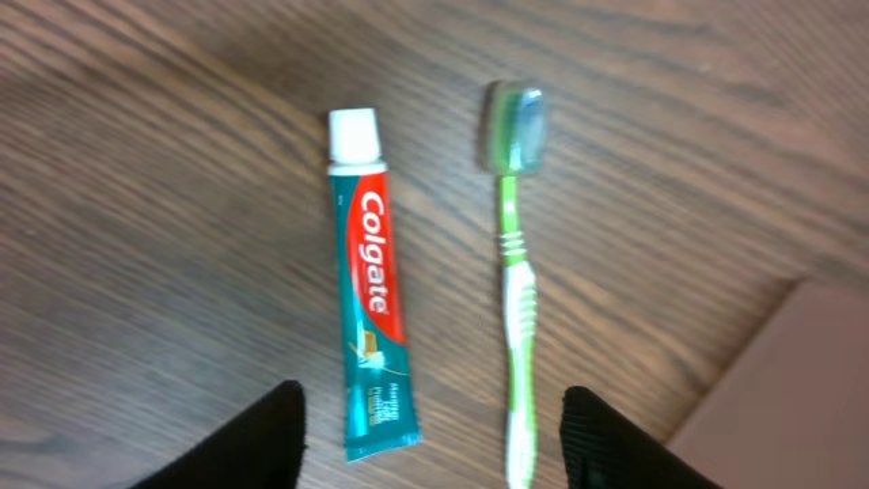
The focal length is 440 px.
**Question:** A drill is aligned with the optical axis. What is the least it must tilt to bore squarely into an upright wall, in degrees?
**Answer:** 75

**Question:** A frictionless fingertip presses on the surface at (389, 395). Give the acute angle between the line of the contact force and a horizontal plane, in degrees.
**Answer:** 73

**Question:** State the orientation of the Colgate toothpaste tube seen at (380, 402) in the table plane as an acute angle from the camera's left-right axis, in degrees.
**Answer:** 84

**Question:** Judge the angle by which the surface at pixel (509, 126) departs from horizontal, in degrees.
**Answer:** 64

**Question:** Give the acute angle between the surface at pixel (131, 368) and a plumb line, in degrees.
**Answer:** 90

